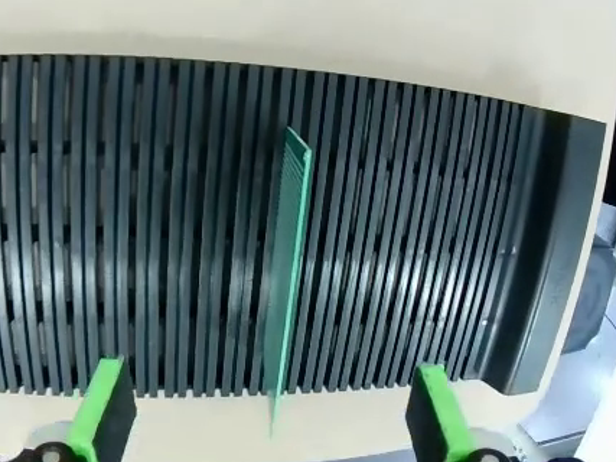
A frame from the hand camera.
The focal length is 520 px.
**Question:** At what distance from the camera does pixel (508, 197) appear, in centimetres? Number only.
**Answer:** 29.0

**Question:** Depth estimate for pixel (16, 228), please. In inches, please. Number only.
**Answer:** 8.6

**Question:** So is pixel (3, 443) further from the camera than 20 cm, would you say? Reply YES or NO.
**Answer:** YES

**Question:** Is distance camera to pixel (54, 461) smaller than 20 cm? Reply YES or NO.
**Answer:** YES

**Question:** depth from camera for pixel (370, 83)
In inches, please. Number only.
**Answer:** 9.8

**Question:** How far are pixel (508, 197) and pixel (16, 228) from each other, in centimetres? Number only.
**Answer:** 26.7

